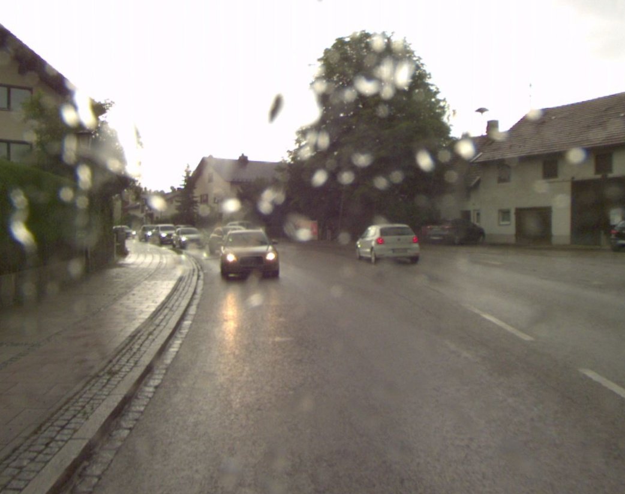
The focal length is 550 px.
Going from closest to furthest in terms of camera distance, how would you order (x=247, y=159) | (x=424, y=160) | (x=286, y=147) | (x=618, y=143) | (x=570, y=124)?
(x=618, y=143), (x=570, y=124), (x=424, y=160), (x=286, y=147), (x=247, y=159)

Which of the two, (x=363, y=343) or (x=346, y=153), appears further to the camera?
(x=346, y=153)

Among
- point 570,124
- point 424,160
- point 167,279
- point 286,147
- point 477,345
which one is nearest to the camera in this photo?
point 477,345

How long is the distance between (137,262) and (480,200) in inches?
900

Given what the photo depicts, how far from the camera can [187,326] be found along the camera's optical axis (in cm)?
921

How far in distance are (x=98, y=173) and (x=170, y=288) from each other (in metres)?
4.99

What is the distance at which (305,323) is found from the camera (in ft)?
30.3

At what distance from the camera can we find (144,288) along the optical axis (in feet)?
44.6

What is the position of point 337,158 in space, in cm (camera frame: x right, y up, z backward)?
(161, 592, -3643)

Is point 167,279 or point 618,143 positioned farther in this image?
point 618,143

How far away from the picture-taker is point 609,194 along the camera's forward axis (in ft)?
96.1

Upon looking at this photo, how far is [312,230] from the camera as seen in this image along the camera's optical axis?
4527cm

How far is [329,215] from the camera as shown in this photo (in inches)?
1732

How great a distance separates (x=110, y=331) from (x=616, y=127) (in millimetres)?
29880

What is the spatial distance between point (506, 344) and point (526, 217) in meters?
28.2

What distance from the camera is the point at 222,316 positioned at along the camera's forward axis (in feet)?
33.4

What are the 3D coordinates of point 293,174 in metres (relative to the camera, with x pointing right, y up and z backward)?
(-1.47, 5.27, -39.83)

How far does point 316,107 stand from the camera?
37.9 metres

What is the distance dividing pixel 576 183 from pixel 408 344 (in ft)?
88.7

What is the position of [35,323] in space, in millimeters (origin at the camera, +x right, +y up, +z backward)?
(-4381, -1209, -8406)

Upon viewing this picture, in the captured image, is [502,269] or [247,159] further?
[247,159]

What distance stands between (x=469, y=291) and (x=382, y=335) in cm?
525

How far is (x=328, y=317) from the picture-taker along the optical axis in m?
9.80
